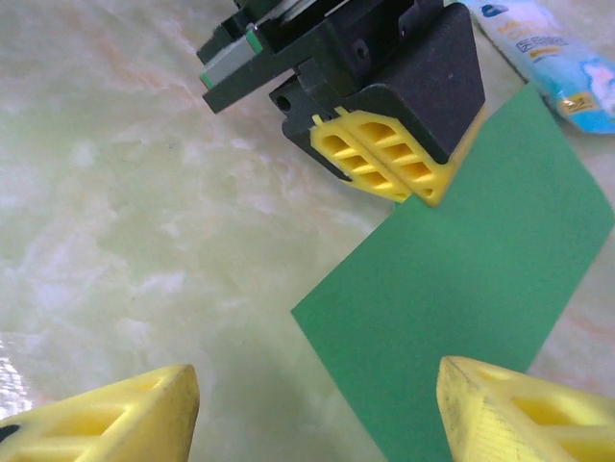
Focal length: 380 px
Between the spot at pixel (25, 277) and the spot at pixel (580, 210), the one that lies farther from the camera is the spot at pixel (580, 210).
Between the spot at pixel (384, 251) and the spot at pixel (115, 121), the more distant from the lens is the spot at pixel (115, 121).
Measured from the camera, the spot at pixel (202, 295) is one hundred sixty-one millimetres away.
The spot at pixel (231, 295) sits one hundred sixty-three millimetres from the camera.
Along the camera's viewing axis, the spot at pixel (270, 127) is two hundred twelve millimetres out.
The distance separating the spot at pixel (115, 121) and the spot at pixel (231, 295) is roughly one hundred fourteen millimetres.
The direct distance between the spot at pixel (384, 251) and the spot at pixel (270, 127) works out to one hundred seven millimetres.
